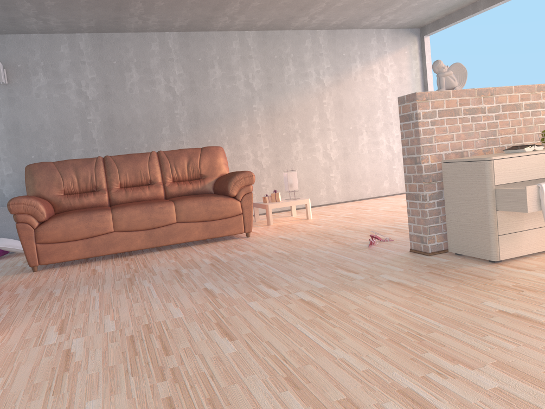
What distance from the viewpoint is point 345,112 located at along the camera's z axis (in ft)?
22.8

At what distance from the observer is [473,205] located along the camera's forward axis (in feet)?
9.33

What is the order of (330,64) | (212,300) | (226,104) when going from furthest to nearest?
1. (330,64)
2. (226,104)
3. (212,300)

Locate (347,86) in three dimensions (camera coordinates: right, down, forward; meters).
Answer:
(1.09, -1.70, 6.93)

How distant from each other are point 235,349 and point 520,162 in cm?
197

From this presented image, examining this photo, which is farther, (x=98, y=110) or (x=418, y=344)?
(x=98, y=110)

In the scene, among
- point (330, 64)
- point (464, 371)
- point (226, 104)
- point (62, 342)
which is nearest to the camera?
point (464, 371)

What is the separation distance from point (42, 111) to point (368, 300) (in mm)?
4811

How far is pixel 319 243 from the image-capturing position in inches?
157

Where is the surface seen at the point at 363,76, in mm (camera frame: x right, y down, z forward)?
(1330, -1872, 7013)

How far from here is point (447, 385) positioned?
145 cm

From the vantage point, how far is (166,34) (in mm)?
6053

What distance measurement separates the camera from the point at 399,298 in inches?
91.8

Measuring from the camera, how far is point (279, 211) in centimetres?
667

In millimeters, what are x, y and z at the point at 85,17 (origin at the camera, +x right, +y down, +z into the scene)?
(-2007, -2015, 5167)

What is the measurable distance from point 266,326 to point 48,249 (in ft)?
9.02

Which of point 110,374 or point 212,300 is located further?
point 212,300

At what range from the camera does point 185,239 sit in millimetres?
4513

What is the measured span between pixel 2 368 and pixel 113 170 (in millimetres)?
3191

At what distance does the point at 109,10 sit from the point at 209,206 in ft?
7.85

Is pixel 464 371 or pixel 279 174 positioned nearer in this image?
pixel 464 371

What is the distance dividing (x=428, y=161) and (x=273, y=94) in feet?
12.5

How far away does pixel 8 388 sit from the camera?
5.83 feet
